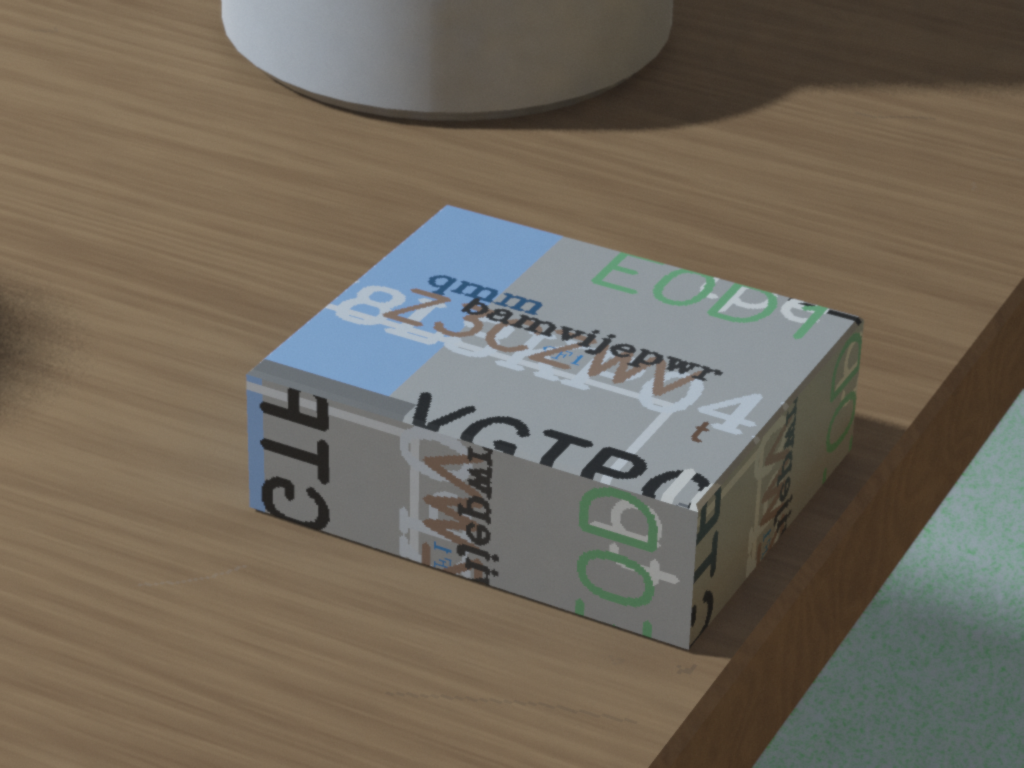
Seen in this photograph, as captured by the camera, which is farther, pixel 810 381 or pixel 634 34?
pixel 634 34

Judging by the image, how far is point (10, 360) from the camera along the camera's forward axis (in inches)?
22.09

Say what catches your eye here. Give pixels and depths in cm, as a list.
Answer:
- box (556, 420): 49.3 cm

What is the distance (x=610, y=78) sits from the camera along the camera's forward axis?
2.162 feet

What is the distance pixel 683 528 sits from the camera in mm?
475

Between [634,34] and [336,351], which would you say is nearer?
[336,351]

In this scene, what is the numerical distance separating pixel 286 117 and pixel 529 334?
0.153m

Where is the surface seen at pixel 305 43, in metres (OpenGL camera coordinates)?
(-0.045, 0.074, -0.649)

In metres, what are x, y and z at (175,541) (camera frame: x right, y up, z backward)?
(-0.058, -0.027, -0.511)

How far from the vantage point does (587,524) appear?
0.484 meters

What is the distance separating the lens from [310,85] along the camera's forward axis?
65.3 centimetres

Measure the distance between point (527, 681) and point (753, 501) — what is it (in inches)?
1.98

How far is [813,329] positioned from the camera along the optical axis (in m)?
0.521

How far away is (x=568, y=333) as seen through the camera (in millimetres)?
518

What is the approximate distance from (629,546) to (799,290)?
124 millimetres

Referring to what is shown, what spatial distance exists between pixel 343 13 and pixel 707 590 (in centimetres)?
20.2

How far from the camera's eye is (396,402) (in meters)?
0.497

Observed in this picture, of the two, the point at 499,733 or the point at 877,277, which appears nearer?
the point at 499,733
